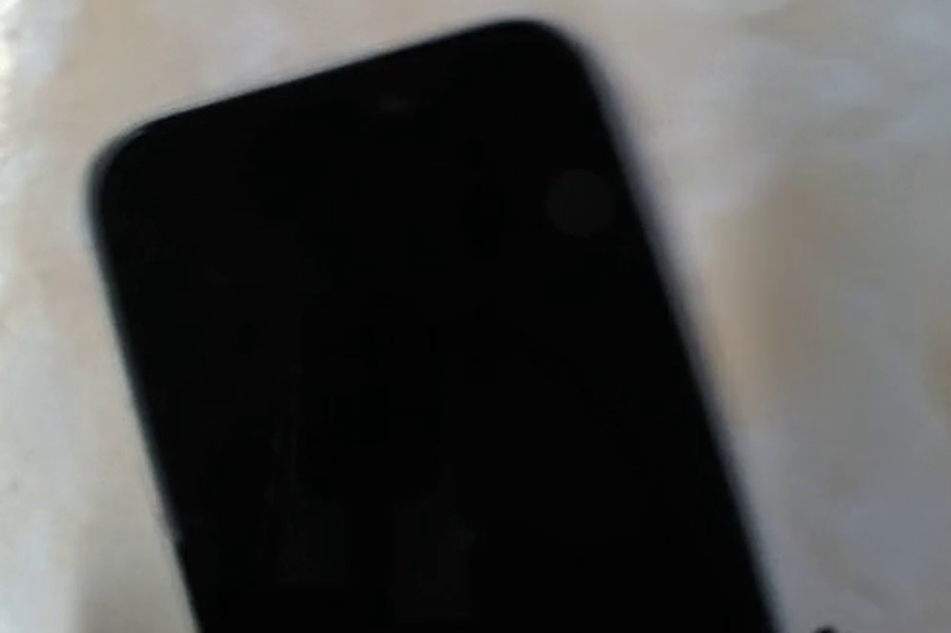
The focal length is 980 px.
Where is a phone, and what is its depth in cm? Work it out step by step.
Position in the image: (430, 435)
Endpoints: (157, 477), (681, 327)
Size in the image = √((681 − 157)² + (477 − 327)²) = 545 px
Actual size ≈ 7.3 cm
Distance from the camera = focal length × actual size / size in the image = 980 × 7.3 / 545 = 13.1 cm
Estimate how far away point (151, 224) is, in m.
0.133
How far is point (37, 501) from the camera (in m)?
0.127
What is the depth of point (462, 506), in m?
0.124
